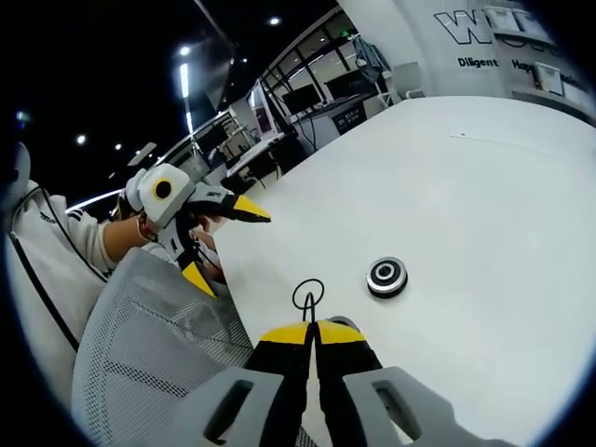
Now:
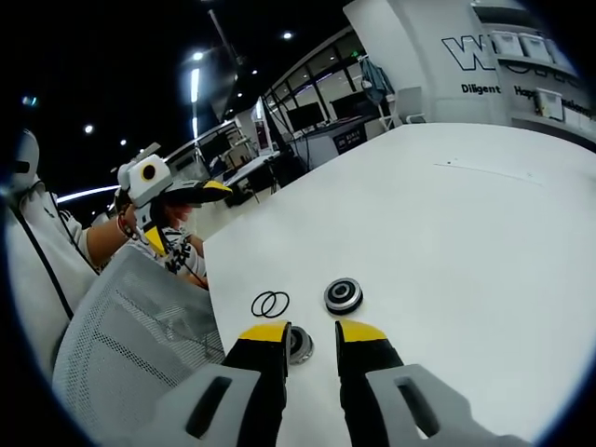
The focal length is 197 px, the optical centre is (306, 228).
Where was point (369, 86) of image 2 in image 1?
[364, 64]
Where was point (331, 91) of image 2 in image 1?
[325, 72]
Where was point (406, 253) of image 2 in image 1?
[440, 228]
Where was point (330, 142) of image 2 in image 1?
[329, 122]
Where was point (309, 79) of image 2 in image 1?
[301, 62]
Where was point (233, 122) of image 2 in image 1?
[227, 112]
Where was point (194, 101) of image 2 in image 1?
[185, 96]
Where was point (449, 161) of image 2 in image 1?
[462, 133]
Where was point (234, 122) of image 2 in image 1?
[228, 112]
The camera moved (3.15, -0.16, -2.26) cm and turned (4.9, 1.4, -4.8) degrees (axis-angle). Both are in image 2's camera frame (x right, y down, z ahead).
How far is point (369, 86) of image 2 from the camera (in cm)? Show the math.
In image 1: (364, 64)
Lens distortion: too large to triangulate
Estimated depth ≈ 179.9 cm
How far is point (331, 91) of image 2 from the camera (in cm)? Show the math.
In image 1: (325, 72)
Lens distortion: too large to triangulate
Estimated depth ≈ 333.0 cm
